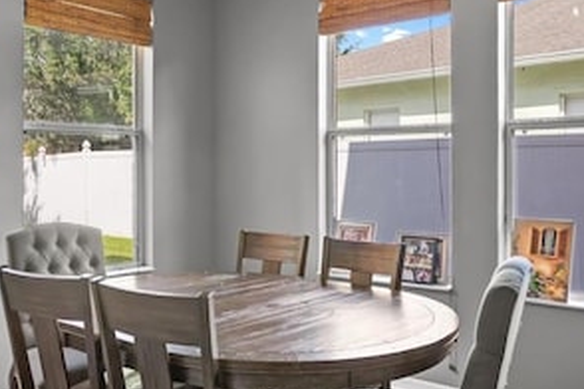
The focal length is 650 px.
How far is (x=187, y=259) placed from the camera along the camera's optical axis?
4507mm

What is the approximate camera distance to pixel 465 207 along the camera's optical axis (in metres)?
3.51

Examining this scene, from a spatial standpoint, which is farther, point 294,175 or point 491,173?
point 294,175

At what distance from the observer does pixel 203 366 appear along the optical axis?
172 cm

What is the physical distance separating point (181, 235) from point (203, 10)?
159cm

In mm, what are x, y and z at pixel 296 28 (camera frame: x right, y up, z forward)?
(30, 1080, 4225)

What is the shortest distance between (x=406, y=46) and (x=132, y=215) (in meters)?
2.05

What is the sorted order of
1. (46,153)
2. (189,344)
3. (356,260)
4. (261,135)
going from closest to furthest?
(189,344), (356,260), (46,153), (261,135)

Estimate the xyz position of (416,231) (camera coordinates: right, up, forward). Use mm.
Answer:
(722, -214, 3807)

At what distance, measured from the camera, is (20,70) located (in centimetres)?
351

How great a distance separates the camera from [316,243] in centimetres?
415

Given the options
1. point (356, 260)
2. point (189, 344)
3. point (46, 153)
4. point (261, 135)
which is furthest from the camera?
point (261, 135)

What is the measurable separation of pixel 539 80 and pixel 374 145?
1038 millimetres

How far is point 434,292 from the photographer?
12.0ft

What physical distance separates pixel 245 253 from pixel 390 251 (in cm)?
85

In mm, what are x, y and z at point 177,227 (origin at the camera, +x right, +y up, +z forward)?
(-783, -223, 4438)

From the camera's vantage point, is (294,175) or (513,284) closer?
(513,284)

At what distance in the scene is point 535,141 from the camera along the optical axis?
337cm

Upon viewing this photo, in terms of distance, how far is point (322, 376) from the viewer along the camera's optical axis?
69.5 inches

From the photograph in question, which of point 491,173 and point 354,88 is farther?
point 354,88

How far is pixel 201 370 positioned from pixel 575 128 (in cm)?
236

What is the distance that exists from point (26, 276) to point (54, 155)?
1.88 metres

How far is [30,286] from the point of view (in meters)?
2.00
